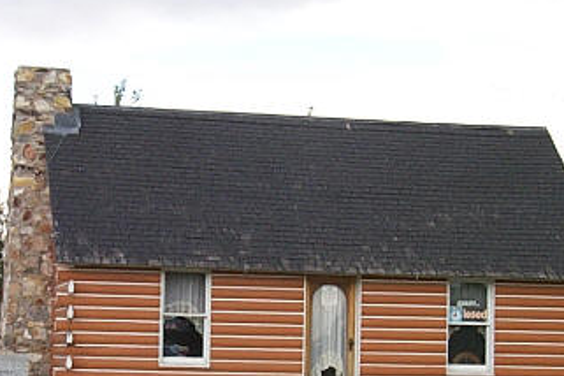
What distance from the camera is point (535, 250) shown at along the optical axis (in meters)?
24.8

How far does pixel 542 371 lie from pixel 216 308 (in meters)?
5.81

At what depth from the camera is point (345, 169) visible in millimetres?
25938

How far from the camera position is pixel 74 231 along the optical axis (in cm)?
2319

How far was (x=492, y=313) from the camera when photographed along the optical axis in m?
24.6

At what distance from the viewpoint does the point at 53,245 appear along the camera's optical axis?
24.5 m

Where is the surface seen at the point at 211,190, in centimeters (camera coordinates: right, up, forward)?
(-122, -5, 2470)

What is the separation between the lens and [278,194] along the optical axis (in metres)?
25.0

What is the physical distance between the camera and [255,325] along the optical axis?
934 inches

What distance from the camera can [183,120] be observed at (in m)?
26.2

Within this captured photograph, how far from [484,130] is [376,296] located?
5.03 meters

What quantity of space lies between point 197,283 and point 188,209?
51.7 inches

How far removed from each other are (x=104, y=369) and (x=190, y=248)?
8.03ft

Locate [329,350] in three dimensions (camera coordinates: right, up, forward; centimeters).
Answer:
(82, -279, 2434)

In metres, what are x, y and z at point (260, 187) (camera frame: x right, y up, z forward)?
(-0.37, 0.01, 25.06)

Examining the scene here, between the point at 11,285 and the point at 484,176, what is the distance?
8.87 m

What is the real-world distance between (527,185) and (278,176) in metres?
4.69

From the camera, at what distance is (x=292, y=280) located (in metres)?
24.0
